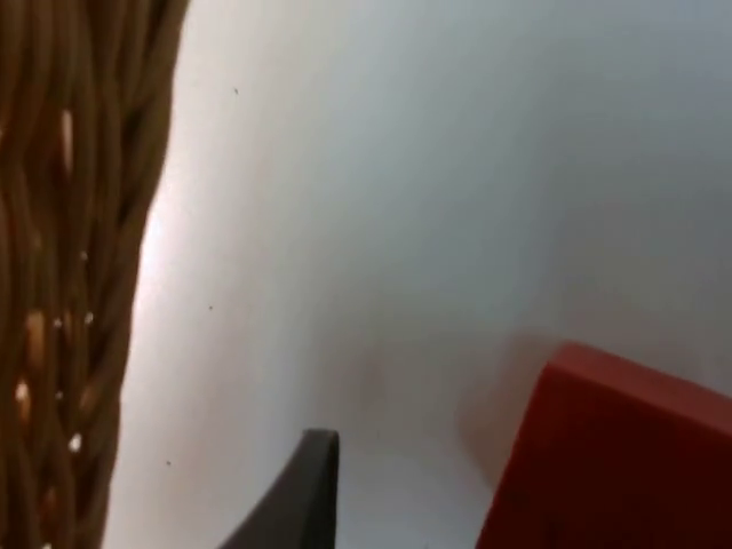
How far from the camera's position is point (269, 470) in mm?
219

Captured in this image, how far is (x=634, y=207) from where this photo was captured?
17.8cm

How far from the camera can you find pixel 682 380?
172 mm

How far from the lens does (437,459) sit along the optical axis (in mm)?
198

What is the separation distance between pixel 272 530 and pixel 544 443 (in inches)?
2.68

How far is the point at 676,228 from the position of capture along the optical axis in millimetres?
174

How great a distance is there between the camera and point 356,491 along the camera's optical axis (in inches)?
8.18

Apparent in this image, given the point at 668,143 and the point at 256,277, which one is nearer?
the point at 668,143

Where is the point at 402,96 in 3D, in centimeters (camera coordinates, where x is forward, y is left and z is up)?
(20.2, -1.1, 5.7)

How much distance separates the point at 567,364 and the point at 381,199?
8.3cm

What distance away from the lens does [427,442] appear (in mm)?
199

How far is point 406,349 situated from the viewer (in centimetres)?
20.2

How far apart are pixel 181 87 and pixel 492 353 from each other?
0.130m

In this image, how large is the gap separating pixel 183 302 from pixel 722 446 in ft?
0.530

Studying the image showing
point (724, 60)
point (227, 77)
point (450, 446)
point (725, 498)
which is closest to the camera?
point (725, 498)

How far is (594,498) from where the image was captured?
5.16 inches

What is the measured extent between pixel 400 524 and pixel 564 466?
0.267 ft

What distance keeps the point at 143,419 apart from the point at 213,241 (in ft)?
0.211

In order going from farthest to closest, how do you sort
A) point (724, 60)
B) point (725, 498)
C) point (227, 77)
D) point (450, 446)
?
point (227, 77) → point (450, 446) → point (724, 60) → point (725, 498)

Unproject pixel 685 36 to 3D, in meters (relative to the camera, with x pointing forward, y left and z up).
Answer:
(0.173, -0.079, 0.064)

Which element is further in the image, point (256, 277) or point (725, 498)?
point (256, 277)

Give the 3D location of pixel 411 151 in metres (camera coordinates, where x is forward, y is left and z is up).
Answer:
(0.201, -0.013, 0.041)

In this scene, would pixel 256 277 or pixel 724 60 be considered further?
pixel 256 277
